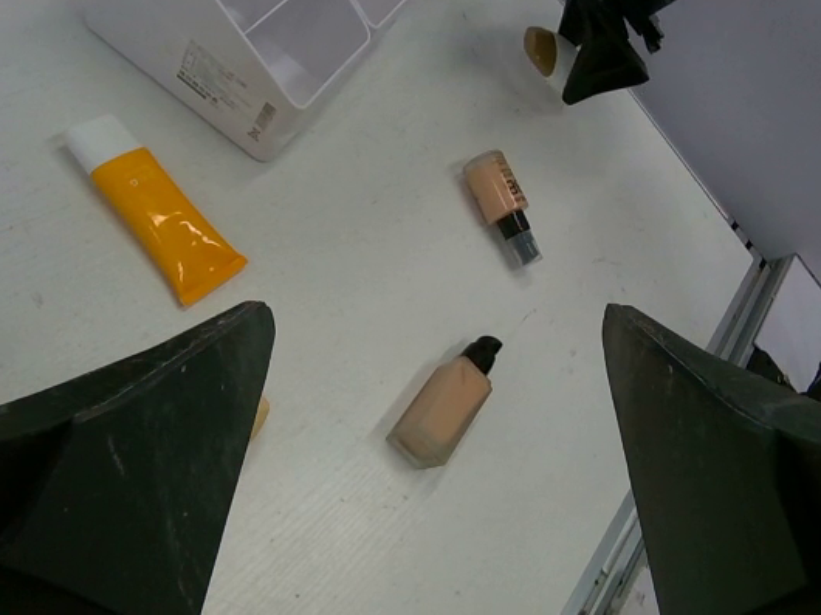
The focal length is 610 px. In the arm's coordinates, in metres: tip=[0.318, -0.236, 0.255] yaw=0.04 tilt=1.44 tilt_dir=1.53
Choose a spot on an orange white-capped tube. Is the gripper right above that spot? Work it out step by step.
Orange white-capped tube: at (177, 236)
Going straight down, the gripper lands at: (210, 470)
Offset right in the picture ≈ -0.046 m
Offset up in the picture ≈ 0.119 m
Picture right, in the arm's axes = (cos(yaw), sin(yaw)) = (cos(0.04), sin(0.04)) = (0.999, 0.040)
Picture up, in the arm's axes = (-sin(yaw), cos(yaw)) = (-0.040, 0.999)
Move = offset right · picture right + offset up · picture up = -0.046 · (0.999, 0.040) + 0.119 · (-0.040, 0.999) = (-0.051, 0.117) m
New position = tip + move = (0.318, -0.236) + (-0.051, 0.117) = (0.267, -0.119) m
Distance to move = √((-0.051)² + 0.117²) = 0.128 m
Lined up (within 0.02 m)? 0.128 ≥ 0.02, so no
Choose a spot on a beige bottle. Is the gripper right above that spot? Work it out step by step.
Beige bottle: at (442, 412)
Going straight down, the gripper lands at: (210, 470)
Offset right in the picture ≈ 0.125 m
Offset up in the picture ≈ 0.043 m
Picture right, in the arm's axes = (cos(yaw), sin(yaw)) = (cos(0.04), sin(0.04)) = (0.999, 0.040)
Picture up, in the arm's axes = (-sin(yaw), cos(yaw)) = (-0.040, 0.999)
Move = offset right · picture right + offset up · picture up = 0.125 · (0.999, 0.040) + 0.043 · (-0.040, 0.999) = (0.123, 0.048) m
New position = tip + move = (0.318, -0.236) + (0.123, 0.048) = (0.441, -0.188) m
Distance to move = √(0.123² + 0.048²) = 0.132 m
Lined up (within 0.02 m)? 0.132 ≥ 0.02, so no
